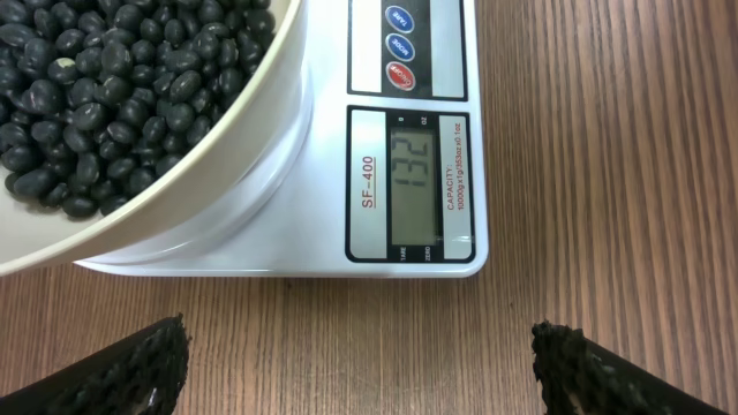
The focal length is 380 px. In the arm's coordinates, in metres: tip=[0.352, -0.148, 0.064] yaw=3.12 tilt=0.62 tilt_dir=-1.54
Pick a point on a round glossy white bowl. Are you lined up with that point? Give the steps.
Round glossy white bowl: at (218, 161)
Where the gripper would land if lowered vertically: (372, 309)
Gap right in the image ≈ -0.032 m
Gap up in the image ≈ 0.041 m
Image right, in the arm's axes = (cos(yaw), sin(yaw)) = (cos(3.12), sin(3.12)) = (-1.000, 0.022)
Image up, in the arm's axes = (-sin(yaw), cos(yaw)) = (-0.022, -1.000)
Move = gap right * image right + gap up * image up = -0.032 * (-1.000, 0.022) + 0.041 * (-0.022, -1.000) = (0.031, -0.042) m
Goal = tip + move = (0.352, -0.148) + (0.031, -0.042) = (0.383, -0.190) m
Distance to move = sqrt(0.031^2 + (-0.042)^2) = 0.052 m
Lined up (within 0.02 m)? 0.052 >= 0.02, so no
